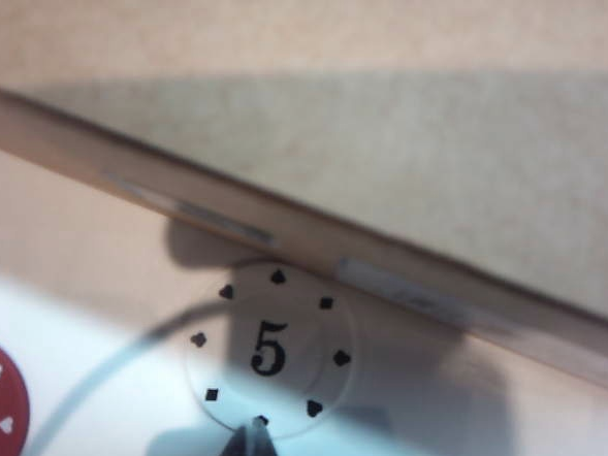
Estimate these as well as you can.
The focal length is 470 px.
**Question:** Is the rectangular box located at column 393, row 155 right of the gripper or left of it?
**Answer:** Right

**Question:** how much the gripper must go left-right, up-down and front-back for touching the white chip located at column 270, row 352? Give it in meters.
**Answer:** Right 0.003 metres, then up 0.006 metres, then forward 0.015 metres

**Question:** What's the z-distance of the rectangular box located at column 393, row 155 from the camera? Give it in meters.
**Answer:** 0.042 metres

**Question:** In the wrist camera, up or down from the end effector centerline, how far is the rectangular box located at column 393, row 155? Give it in meters.
**Answer:** Up 0.067 metres

